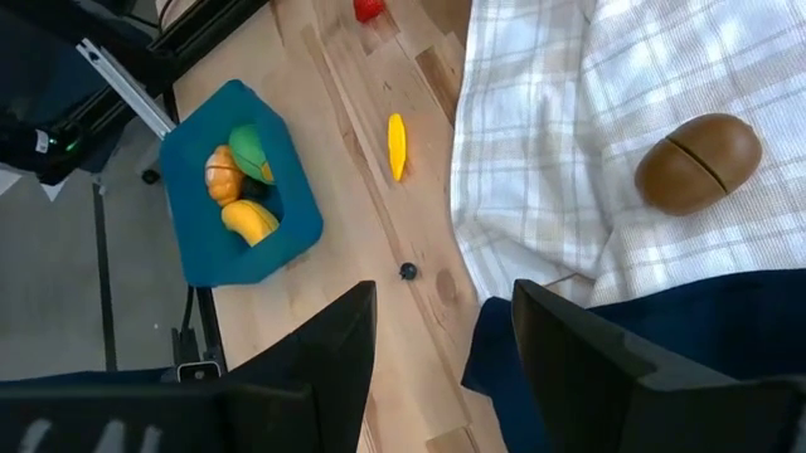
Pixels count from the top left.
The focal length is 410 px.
[request] Rotate the picture 90 degrees clockwise: which edge, top or bottom, is the brown ball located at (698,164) now closer to?
[a] bottom
[b] top
[reply] a
[request] On a mirror-reversed display of this view, which side of the brown ball would the yellow banana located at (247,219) show up on, left or right?
[a] right
[b] left
[reply] a
[request] To close the horizontal gap between the yellow banana and the gripper by moving only the gripper, should it be shifted right or left?
[a] left
[b] right
[reply] a
